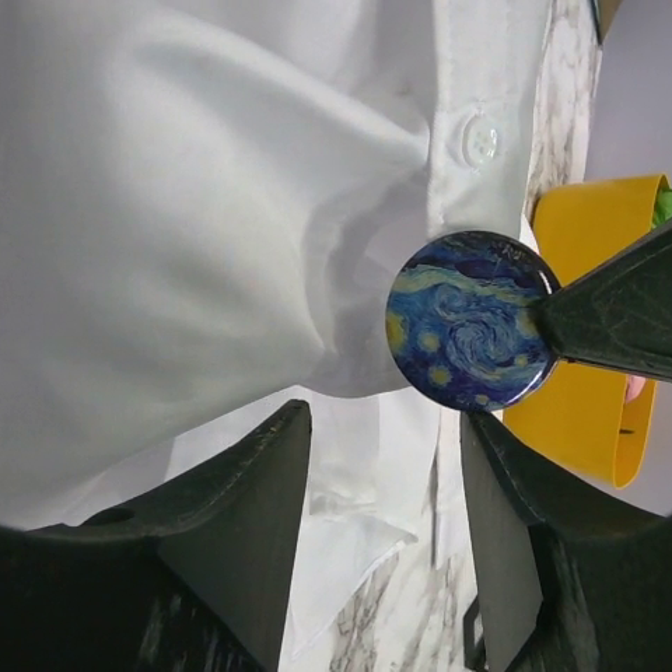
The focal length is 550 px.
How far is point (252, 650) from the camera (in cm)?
9.1
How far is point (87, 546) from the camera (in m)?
0.046
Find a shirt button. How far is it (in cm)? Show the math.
Location: (480, 132)
Edges: (480, 115), (480, 165)
Apparent span = 165 − 115 = 50 px
Real span ≈ 1.1 cm
Depth = focal length × real span / apparent span = 550 × 1.1 / 50 = 12.1 cm
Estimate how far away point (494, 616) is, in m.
0.090
